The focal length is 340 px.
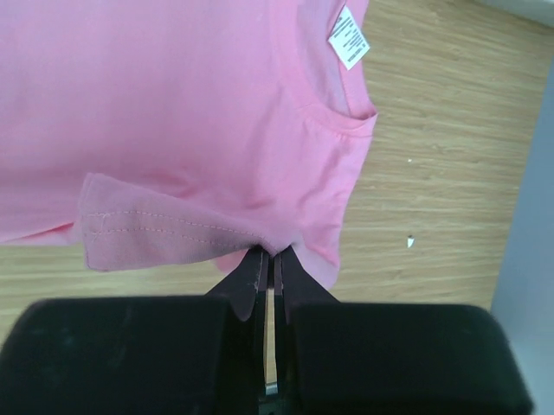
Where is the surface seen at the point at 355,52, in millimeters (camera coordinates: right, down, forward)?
(67, -135, 294)

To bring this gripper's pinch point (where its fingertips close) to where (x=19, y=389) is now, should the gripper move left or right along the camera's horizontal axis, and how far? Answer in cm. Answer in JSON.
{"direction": "left", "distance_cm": 2.0}

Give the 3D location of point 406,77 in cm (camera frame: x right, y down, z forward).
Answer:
(12.4, -12.6, 32.6)

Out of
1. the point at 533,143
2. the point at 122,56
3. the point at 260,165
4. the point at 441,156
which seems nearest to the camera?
the point at 122,56

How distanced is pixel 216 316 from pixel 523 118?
18.85 inches

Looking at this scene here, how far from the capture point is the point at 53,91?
0.229 meters

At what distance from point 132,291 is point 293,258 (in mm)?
212

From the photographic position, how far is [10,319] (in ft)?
0.824

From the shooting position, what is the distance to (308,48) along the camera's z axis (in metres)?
0.285

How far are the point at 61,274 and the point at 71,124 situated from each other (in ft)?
0.371

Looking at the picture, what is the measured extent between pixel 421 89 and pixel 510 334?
377 millimetres

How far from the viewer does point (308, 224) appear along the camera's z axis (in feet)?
1.039

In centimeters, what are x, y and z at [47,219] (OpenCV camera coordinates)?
(-16.2, 0.8, 23.6)

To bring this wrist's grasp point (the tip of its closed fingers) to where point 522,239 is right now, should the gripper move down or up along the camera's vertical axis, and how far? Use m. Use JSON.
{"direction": "down", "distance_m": 0.025}

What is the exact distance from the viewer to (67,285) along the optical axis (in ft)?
0.852

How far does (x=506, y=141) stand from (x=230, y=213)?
33.6 centimetres

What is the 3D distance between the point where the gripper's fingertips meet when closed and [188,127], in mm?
158

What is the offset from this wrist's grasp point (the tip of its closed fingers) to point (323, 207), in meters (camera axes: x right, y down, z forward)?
(0.045, -0.018, 0.168)

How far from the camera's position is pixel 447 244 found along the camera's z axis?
0.397m

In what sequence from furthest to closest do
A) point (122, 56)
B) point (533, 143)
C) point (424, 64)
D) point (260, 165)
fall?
1. point (533, 143)
2. point (424, 64)
3. point (260, 165)
4. point (122, 56)

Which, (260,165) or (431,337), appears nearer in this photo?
(431,337)

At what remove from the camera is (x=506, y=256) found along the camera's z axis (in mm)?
450

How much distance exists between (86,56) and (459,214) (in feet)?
1.297

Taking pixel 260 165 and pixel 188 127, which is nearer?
pixel 188 127

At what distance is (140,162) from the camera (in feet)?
0.854

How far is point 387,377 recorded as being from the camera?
0.030 meters

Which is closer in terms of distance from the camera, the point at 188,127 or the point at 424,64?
the point at 188,127
